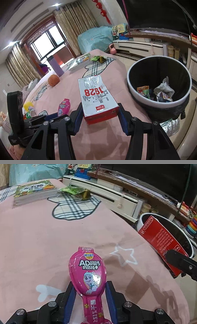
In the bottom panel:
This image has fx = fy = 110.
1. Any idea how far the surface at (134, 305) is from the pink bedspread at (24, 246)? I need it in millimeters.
209 millimeters.
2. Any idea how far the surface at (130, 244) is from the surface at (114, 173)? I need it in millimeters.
1370 millimeters.
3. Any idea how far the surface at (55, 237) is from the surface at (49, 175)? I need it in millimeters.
1563 millimeters.
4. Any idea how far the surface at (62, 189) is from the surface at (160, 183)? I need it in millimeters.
1090 millimeters.
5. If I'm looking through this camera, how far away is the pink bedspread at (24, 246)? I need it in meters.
0.179 meters.
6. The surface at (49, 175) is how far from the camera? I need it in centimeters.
124.7 centimeters.
